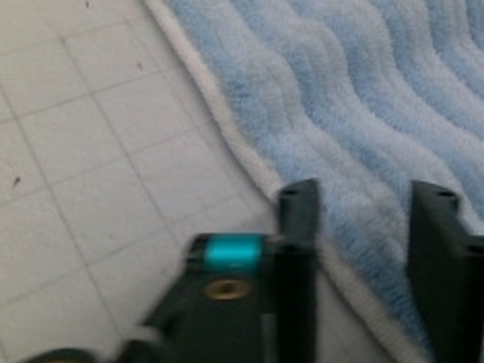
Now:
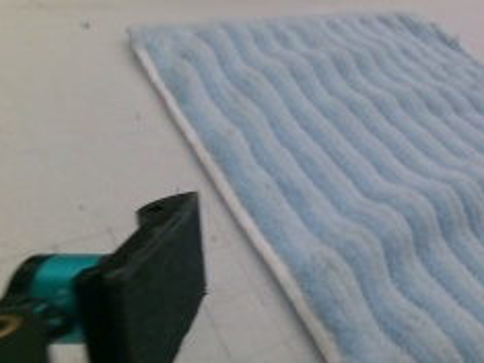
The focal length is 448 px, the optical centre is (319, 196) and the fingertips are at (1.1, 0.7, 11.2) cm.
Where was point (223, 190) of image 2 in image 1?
out of view
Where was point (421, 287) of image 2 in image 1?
[403, 110]
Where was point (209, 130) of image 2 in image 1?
out of view
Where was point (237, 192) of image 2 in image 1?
out of view
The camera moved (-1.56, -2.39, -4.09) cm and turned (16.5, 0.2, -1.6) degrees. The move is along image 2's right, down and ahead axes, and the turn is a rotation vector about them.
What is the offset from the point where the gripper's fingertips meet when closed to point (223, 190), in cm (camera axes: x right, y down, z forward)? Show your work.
Match in image 1: out of view, so can't triangulate
Estimated depth ≈ 20.4 cm
Right of the camera = (x - centre x) * depth / focal length = (223 - 319) * 20.4 / 448 = -4.4 cm
Down from the camera = (y - centre y) * depth / focal length = (190 - 196) * 20.4 / 448 = -0.3 cm
From the fingertips = (right, down, depth) - fingertips = (-4.4, -0.3, 20.4) - (1.1, 0.7, 11.2) = (-5.5, -1.0, 9.2) cm
Between the fingers? no
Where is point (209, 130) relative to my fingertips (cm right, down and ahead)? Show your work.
Match in image 1: out of view, so can't triangulate
Estimated depth ≈ 23.2 cm
Right of the camera = (x - centre x) * depth / focal length = (209 - 319) * 23.2 / 448 = -5.7 cm
Down from the camera = (y - centre y) * depth / focal length = (130 - 196) * 23.2 / 448 = -3.4 cm
From the fingertips = (right, down, depth) - fingertips = (-5.7, -3.4, 23.2) - (1.1, 0.7, 11.2) = (-6.8, -4.1, 12.0) cm
Between the fingers? no
